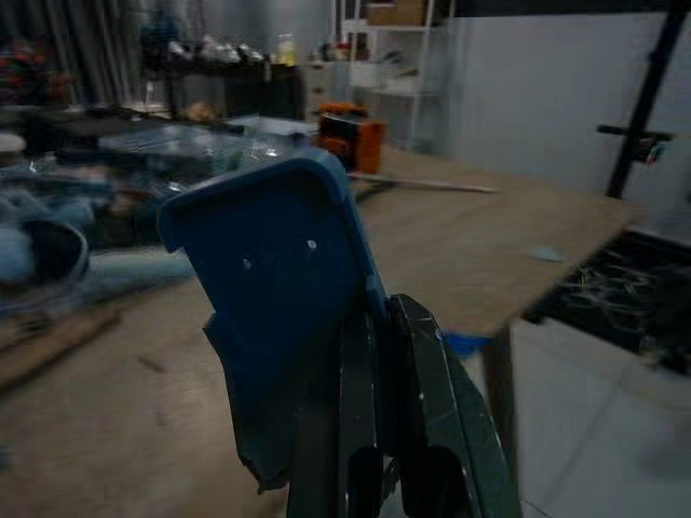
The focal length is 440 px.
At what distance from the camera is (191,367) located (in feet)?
1.001

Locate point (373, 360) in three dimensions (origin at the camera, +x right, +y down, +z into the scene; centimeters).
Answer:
(0.4, 2.0, 8.3)

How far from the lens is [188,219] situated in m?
0.115

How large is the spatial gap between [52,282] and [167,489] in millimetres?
223

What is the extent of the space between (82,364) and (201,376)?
8.6 centimetres

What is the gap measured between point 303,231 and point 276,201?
10 millimetres

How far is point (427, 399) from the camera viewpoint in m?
0.072

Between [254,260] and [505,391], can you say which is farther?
[505,391]

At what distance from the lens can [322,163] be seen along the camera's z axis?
0.337ft

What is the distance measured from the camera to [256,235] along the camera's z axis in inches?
4.46

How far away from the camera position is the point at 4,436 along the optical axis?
25.2 centimetres

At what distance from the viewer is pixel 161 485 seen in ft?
0.752

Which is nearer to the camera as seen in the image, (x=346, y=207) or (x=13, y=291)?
(x=346, y=207)

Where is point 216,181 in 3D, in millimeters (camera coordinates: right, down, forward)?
(-34, -19, 111)

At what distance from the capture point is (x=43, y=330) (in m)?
0.329

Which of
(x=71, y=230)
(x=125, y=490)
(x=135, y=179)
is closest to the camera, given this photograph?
(x=125, y=490)

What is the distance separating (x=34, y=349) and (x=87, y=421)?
0.090 meters

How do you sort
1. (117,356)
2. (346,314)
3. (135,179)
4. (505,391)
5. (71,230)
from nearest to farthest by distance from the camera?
(346,314)
(117,356)
(71,230)
(135,179)
(505,391)

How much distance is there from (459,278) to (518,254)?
9.1 centimetres

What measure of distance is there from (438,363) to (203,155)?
0.584m

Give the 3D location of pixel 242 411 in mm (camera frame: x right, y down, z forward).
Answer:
(-30, 43, 121)

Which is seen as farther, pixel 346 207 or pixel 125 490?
pixel 125 490

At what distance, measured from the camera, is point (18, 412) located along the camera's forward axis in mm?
266
